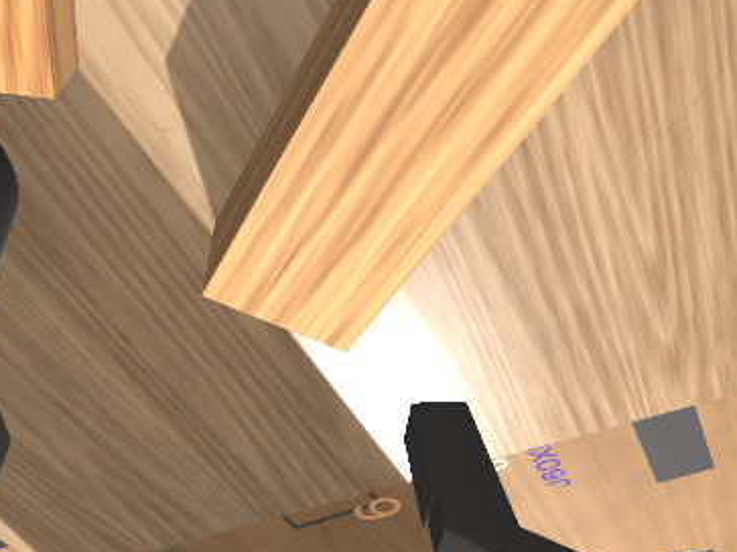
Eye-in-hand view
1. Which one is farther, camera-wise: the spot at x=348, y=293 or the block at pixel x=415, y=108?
That's the spot at x=348, y=293.
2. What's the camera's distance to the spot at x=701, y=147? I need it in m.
Estimated at 0.224 meters.
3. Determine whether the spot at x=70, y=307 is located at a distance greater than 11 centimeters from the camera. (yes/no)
Yes.
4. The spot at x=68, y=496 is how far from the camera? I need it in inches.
It's roughly 12.4 inches from the lens.
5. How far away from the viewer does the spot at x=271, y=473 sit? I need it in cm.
Its depth is about 31.4 centimeters.
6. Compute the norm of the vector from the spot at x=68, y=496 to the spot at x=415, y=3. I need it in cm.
Roughly 29.1 centimeters in a straight line.
